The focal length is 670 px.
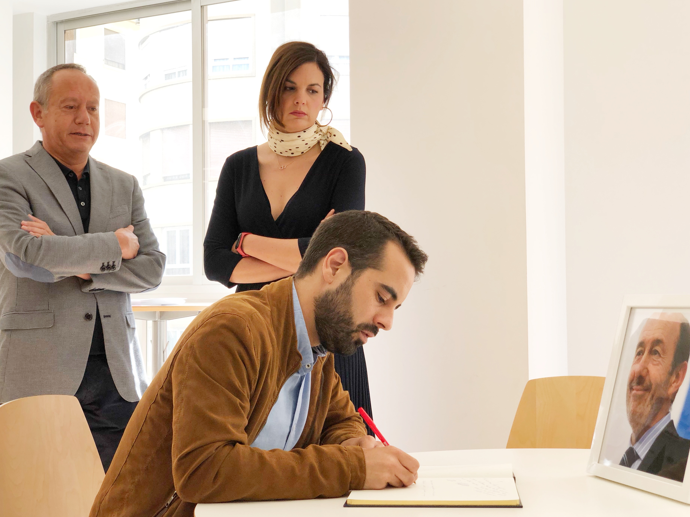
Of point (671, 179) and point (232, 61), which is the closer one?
point (671, 179)

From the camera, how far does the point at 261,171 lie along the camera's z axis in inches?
81.0

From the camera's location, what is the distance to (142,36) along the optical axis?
15.0 ft

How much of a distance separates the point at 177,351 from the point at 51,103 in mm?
1437

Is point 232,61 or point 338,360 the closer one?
point 338,360

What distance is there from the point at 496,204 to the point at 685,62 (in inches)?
44.2

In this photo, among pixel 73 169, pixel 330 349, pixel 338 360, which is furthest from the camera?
pixel 73 169

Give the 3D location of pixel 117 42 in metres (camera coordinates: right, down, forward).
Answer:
(-1.57, -1.49, 4.63)

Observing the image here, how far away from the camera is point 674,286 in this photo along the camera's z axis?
279 centimetres

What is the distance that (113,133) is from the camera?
460 cm

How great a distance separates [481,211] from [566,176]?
0.77 meters

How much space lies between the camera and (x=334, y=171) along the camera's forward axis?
198 centimetres

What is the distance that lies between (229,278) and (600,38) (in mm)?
2025

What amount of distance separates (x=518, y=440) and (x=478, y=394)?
58cm

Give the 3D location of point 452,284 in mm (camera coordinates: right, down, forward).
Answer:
(393, 97, 2479)

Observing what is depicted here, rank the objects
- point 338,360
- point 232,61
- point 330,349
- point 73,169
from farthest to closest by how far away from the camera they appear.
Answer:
point 232,61
point 73,169
point 338,360
point 330,349

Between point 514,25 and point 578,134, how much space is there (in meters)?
0.78

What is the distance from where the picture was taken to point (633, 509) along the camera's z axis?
96 cm

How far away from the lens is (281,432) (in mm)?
1202

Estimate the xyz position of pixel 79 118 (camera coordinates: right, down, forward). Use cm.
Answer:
(-85, -45, 216)

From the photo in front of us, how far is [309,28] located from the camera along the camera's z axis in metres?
4.11

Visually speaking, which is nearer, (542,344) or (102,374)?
(102,374)

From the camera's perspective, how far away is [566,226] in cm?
300
